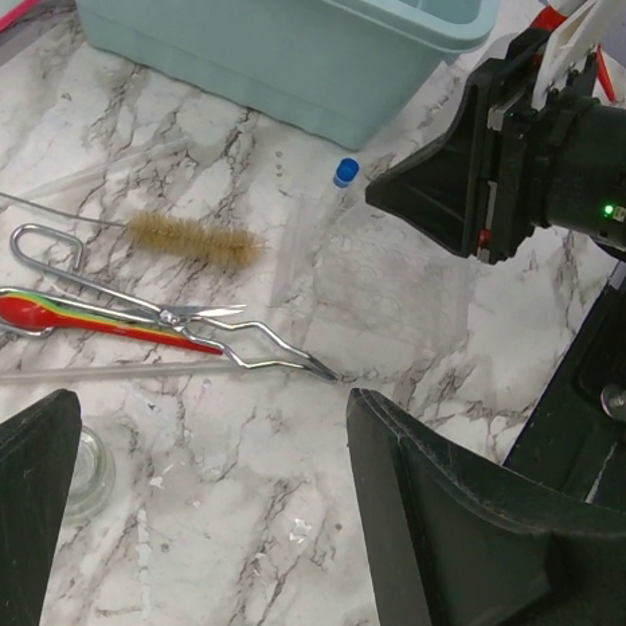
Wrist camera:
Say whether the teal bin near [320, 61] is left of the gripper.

No.

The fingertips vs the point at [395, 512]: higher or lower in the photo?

Higher.

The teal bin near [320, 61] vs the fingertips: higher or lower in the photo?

Higher.

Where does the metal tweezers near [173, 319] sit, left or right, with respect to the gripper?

Left.

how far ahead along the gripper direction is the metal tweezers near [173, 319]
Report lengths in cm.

~17.0 cm.

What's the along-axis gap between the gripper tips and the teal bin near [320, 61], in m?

~0.305 m.

